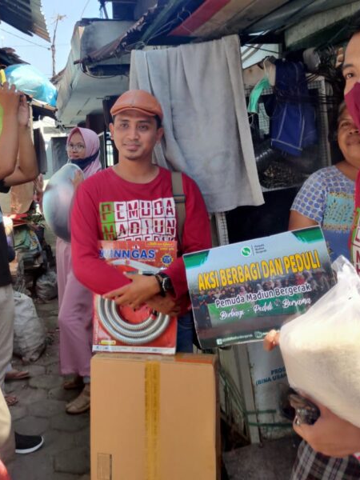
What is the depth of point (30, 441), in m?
2.941
